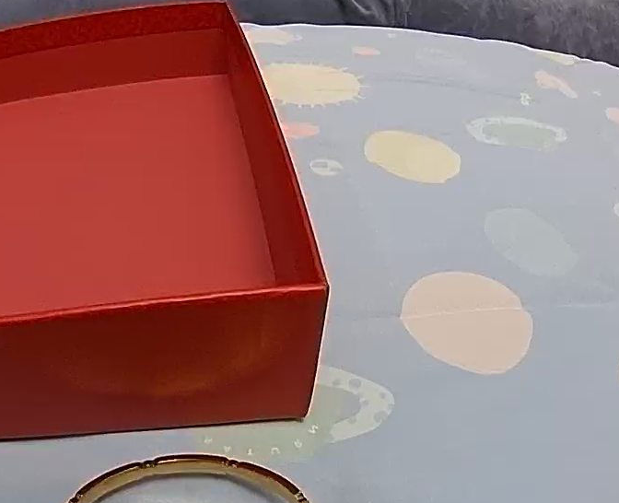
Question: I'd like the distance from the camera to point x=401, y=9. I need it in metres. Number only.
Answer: 0.821

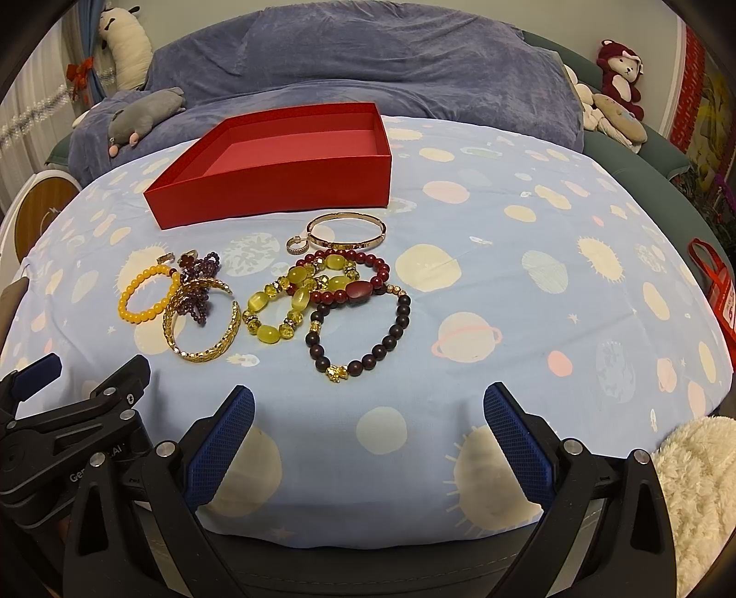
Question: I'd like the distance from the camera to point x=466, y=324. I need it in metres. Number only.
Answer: 0.169

